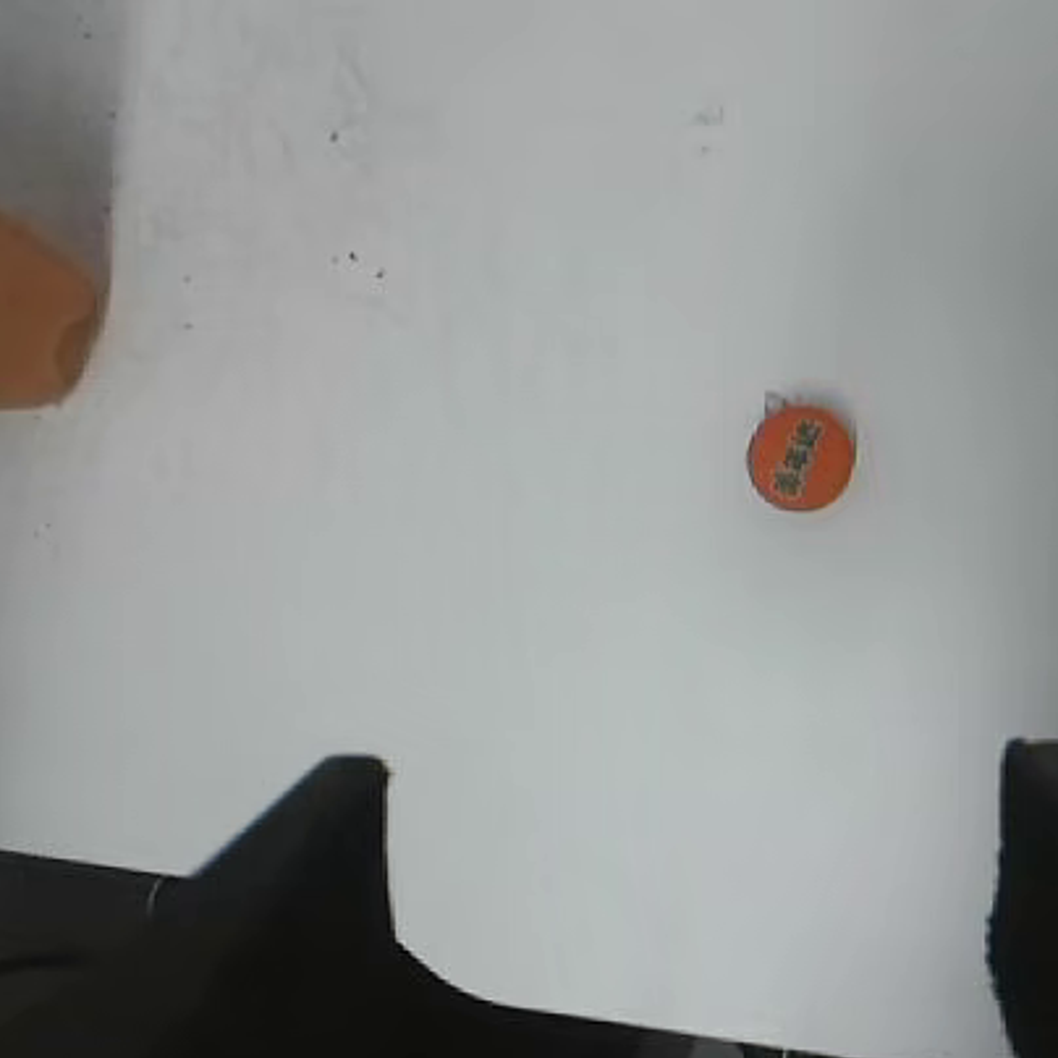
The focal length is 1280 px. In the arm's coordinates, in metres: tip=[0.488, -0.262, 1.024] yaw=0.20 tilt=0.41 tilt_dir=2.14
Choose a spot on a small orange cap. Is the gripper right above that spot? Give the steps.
Small orange cap: at (802, 446)
Spot straight below the gripper: (812, 627)
Error right in the picture: about -0.002 m
Error up in the picture: about 0.051 m
Picture right, in the arm's axes = (cos(yaw), sin(yaw)) = (cos(0.20), sin(0.20)) = (0.980, 0.199)
Picture up, in the arm's axes = (-sin(yaw), cos(yaw)) = (-0.199, 0.980)
Move = error right * picture right + error up * picture up = -0.002 * (0.980, 0.199) + 0.051 * (-0.199, 0.980) = (-0.012, 0.050) m
New position = tip + move = (0.488, -0.262) + (-0.012, 0.050) = (0.476, -0.212) m
Length of the move = sqrt((-0.012)^2 + 0.050^2) = 0.051 m
Lined up (within 0.02 m)? 0.051 >= 0.02, so no
